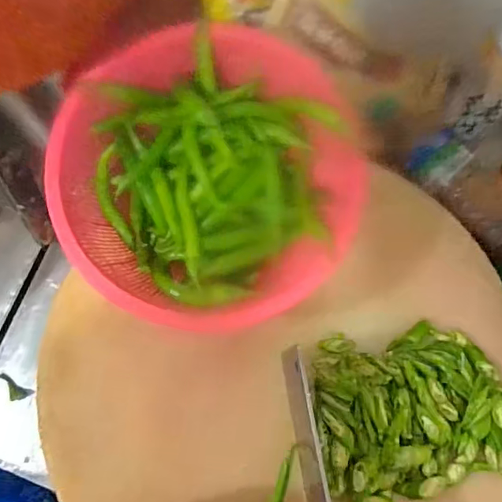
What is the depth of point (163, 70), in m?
0.424
